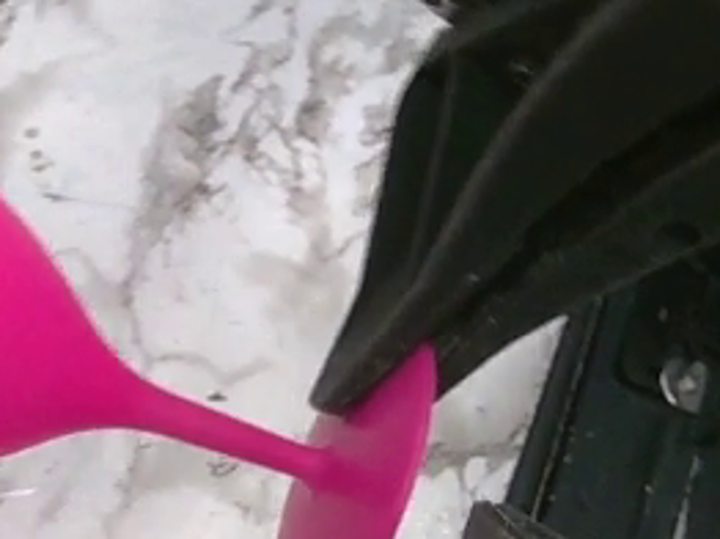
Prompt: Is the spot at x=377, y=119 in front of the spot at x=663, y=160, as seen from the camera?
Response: No

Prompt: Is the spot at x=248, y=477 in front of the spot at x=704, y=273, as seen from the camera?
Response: Yes

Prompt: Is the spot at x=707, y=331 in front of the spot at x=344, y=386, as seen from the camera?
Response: No

